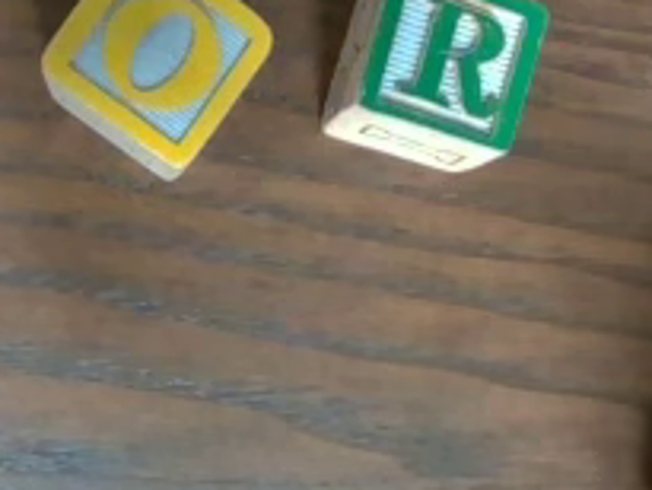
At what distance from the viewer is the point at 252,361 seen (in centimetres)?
21.0

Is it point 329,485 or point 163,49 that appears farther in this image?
point 329,485

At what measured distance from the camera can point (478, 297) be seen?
0.220 meters

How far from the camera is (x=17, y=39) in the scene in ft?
0.662

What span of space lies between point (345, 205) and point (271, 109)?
2.4 cm

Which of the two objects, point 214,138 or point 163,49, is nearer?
point 163,49

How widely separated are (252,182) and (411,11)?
4.7cm

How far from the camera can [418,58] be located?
18.7 centimetres

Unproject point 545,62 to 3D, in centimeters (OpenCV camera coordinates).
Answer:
(4.6, -3.8, 22.4)

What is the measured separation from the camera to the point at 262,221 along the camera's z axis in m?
0.211

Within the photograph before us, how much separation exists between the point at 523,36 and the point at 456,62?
13mm

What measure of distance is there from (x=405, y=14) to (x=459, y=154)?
0.029 meters

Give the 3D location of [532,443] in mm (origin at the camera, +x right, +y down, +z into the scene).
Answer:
(45, 43, 223)

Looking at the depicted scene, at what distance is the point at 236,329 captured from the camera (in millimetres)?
210

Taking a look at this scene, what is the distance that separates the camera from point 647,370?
0.228 metres

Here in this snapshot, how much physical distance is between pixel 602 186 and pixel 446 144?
50 mm

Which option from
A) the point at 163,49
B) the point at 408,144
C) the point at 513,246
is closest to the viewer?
the point at 163,49

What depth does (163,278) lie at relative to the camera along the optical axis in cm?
20.7

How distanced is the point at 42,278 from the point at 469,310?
0.088m

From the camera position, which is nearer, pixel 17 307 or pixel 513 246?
pixel 17 307

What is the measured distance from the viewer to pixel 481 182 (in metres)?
0.221

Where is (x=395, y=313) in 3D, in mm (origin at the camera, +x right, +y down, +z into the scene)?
(14, 15, 217)

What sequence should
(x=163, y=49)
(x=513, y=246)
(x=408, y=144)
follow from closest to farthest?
1. (x=163, y=49)
2. (x=408, y=144)
3. (x=513, y=246)
